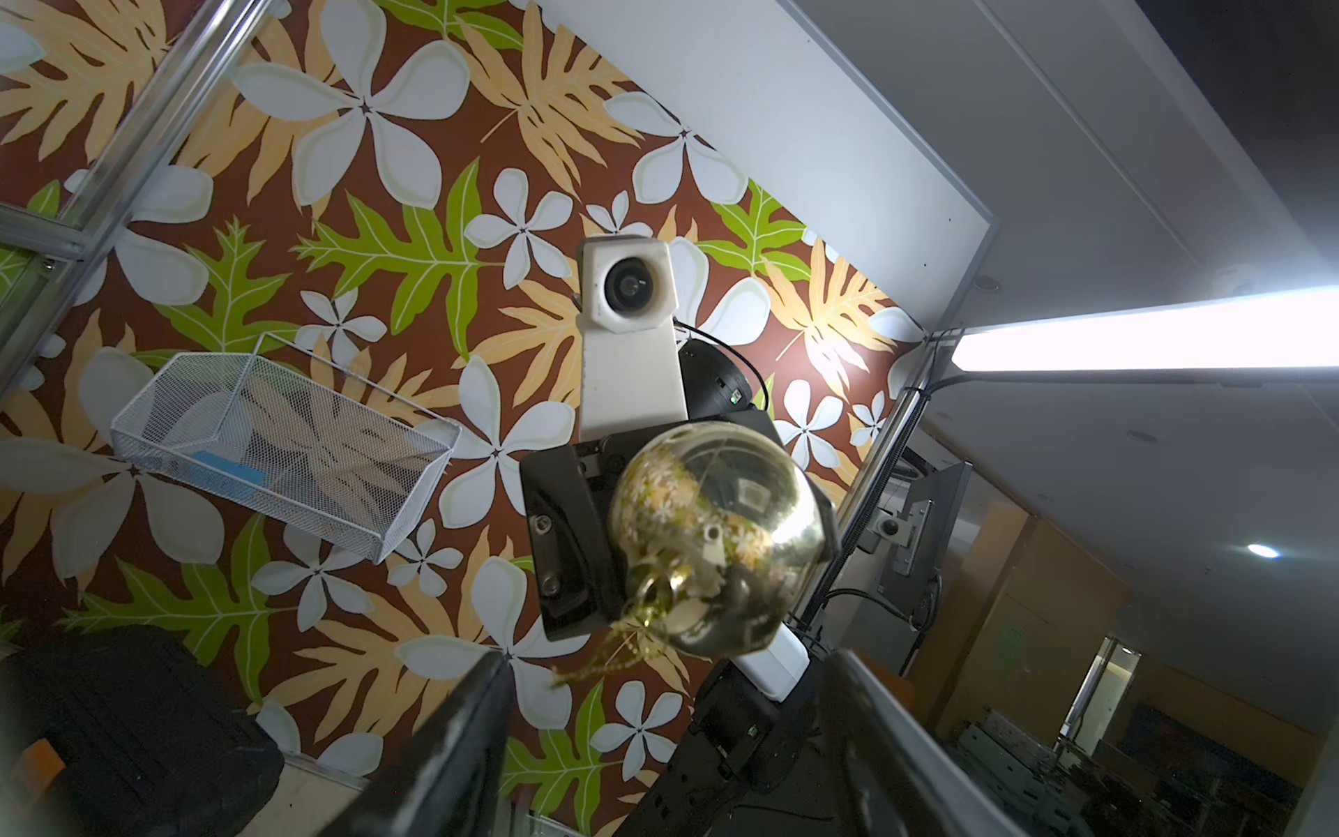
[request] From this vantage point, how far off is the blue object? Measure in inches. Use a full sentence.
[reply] Measured from the camera, the blue object is 18.5 in away.
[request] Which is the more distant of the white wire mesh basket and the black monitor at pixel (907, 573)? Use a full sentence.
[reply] Measured from the camera, the farther of the white wire mesh basket and the black monitor at pixel (907, 573) is the black monitor.
